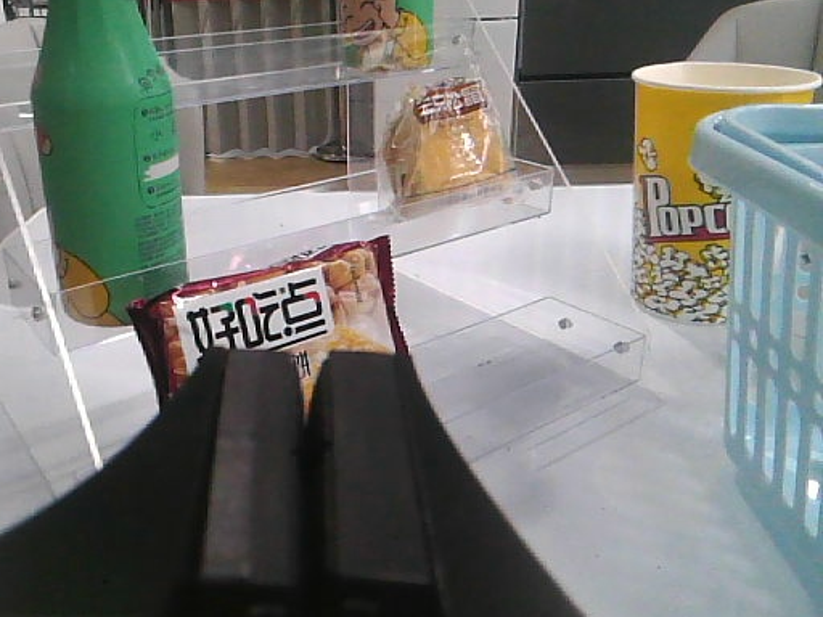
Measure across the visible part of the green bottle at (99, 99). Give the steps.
Actual size ≈ 6.3 cm
Edge pixels: (32, 106), (172, 92)
Apparent size = √((172 − 32)² + (106 − 92)²) = 141 px
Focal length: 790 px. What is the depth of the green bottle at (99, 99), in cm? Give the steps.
Depth = focal length × actual size ÷ apparent size = 790 × 6.3 ÷ 141 = 35.3 cm
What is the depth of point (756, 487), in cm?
38.8
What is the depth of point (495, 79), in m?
0.544
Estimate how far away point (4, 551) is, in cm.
6.7
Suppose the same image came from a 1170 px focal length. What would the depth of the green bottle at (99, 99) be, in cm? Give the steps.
Depth = focal length × actual size ÷ apparent size = 1170 × 6.3 ÷ 141 = 52.3 cm
